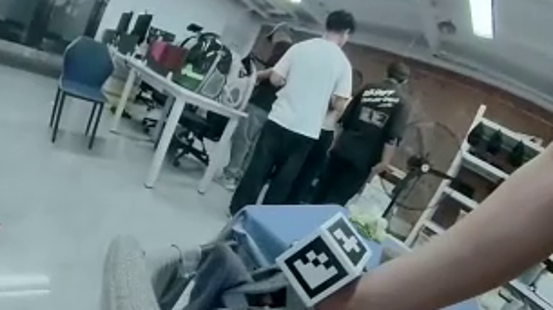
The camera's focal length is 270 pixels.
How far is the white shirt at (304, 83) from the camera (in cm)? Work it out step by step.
Physical size ≈ 43.9 cm
Edges: (277, 63), (328, 101)
Size in pixels = √((328 − 277)² + (101 − 63)²) = 64 px
Distance from the camera = focal length × physical size / size in pixels = 270 × 43.9 / 64 = 185.2 cm
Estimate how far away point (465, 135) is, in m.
3.193
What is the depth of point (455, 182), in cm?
286.8
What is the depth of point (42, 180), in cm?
144.1
